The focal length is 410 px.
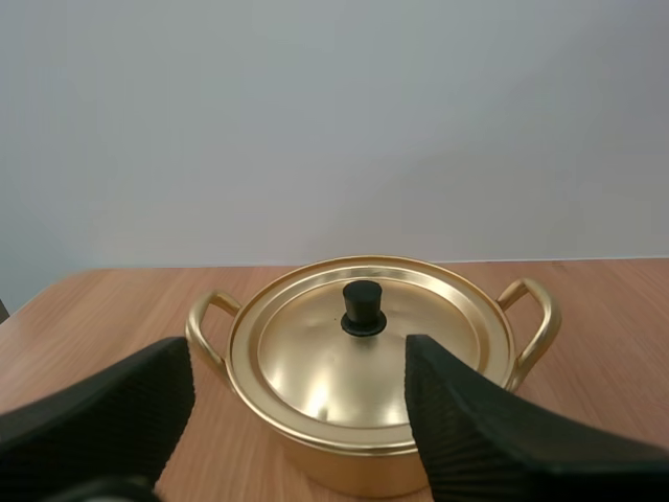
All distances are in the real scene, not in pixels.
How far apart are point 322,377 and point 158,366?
112 mm

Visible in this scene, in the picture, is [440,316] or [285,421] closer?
[285,421]

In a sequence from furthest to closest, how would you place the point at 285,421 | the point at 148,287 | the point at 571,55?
the point at 148,287, the point at 571,55, the point at 285,421

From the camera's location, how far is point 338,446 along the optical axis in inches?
6.73

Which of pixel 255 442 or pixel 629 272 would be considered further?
pixel 629 272

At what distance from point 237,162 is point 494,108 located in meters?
0.244

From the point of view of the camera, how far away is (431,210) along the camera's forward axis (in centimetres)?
41.6

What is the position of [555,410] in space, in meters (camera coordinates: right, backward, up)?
(0.142, -0.268, -0.107)

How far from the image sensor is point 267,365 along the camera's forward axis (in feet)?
0.718

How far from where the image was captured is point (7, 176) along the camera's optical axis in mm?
411

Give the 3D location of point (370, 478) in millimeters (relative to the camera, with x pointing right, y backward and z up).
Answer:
(14, -201, -114)

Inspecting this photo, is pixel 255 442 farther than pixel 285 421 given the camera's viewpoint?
Yes

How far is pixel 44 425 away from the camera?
67 millimetres

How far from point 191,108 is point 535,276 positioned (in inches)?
14.51

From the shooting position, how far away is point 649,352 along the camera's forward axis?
0.307 m

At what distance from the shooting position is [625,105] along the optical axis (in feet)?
1.176

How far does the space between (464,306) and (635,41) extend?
275 millimetres

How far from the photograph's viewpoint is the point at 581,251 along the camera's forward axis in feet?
1.428

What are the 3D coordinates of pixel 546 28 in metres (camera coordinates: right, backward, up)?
(0.166, -0.328, 0.180)

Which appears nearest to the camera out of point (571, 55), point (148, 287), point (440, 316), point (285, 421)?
point (285, 421)

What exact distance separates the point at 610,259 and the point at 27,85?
23.26 inches

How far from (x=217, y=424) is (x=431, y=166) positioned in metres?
0.287

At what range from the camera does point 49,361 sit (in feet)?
1.115
